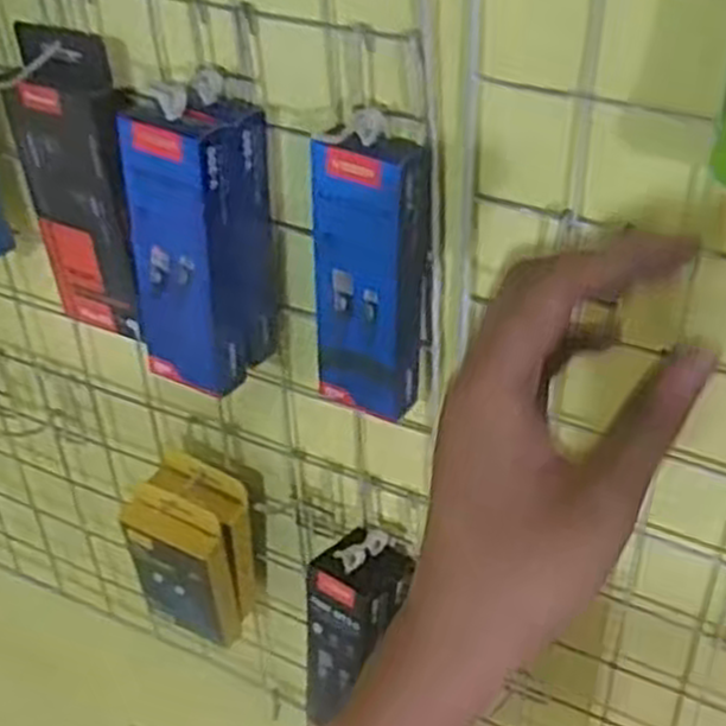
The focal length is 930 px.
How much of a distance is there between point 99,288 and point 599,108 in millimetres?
340

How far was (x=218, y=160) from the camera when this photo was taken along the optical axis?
0.467 meters

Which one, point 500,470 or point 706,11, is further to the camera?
point 706,11

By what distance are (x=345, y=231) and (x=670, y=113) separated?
0.535 feet

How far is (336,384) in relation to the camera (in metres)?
0.522

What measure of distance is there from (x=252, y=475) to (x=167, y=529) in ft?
0.222

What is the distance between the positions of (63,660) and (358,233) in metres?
1.622

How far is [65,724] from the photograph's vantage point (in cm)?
184.4

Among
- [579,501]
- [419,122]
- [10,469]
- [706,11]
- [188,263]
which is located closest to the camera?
[579,501]

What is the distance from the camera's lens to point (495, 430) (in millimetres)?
270

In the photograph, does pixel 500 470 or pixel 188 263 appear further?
pixel 188 263

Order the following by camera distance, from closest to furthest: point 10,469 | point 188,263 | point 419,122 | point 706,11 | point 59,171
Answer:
point 706,11
point 419,122
point 188,263
point 59,171
point 10,469

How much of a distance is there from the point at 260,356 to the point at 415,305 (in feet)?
0.392

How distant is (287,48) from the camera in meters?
0.474

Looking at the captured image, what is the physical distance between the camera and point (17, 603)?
1790mm

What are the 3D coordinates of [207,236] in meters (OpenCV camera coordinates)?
(-0.077, -0.064, 0.482)

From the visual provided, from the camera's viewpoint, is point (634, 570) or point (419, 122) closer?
point (419, 122)

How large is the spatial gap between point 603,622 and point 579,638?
20 millimetres

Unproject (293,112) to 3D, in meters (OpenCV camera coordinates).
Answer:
(-0.034, -0.130, 0.491)

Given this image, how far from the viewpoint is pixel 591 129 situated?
0.410 metres

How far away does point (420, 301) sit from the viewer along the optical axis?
478 mm

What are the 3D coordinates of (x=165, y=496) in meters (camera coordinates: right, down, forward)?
(-0.135, 0.093, 0.661)

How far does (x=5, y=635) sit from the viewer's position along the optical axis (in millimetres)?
1798
